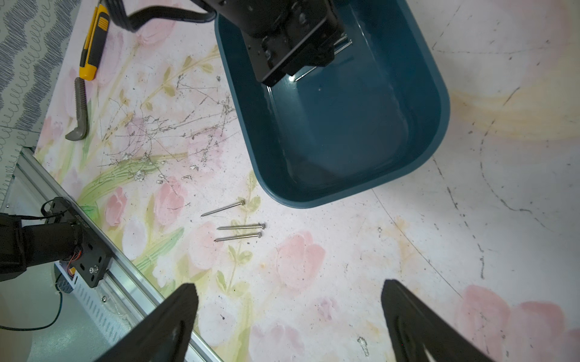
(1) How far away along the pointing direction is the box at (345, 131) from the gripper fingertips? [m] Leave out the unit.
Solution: 0.17
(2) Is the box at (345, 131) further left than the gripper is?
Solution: Nope.
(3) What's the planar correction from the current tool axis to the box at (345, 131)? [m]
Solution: 0.06 right / 0.03 up
